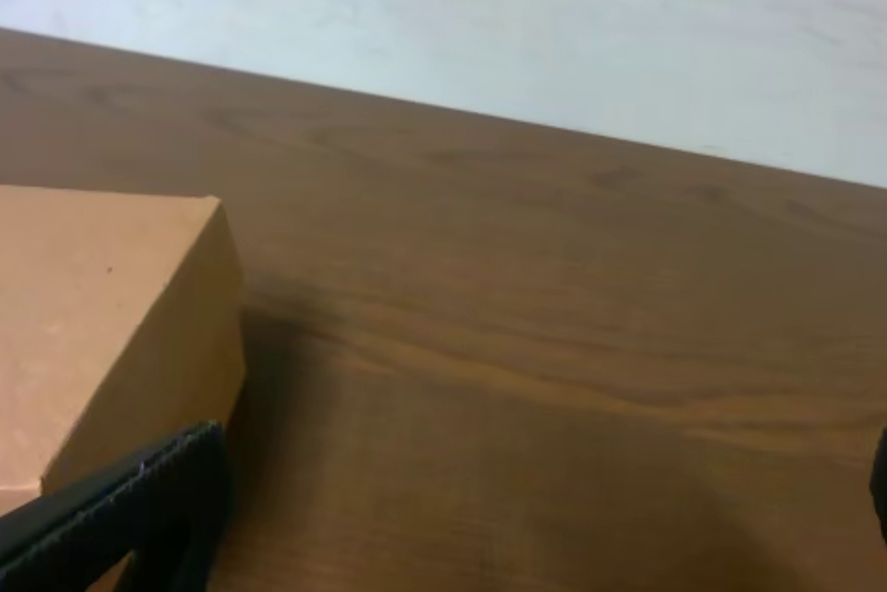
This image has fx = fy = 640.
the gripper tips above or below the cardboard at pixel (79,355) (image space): below
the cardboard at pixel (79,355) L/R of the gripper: left
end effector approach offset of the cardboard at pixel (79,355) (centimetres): 7.1
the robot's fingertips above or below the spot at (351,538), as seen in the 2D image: above
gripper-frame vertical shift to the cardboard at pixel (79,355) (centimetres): 3.1 down
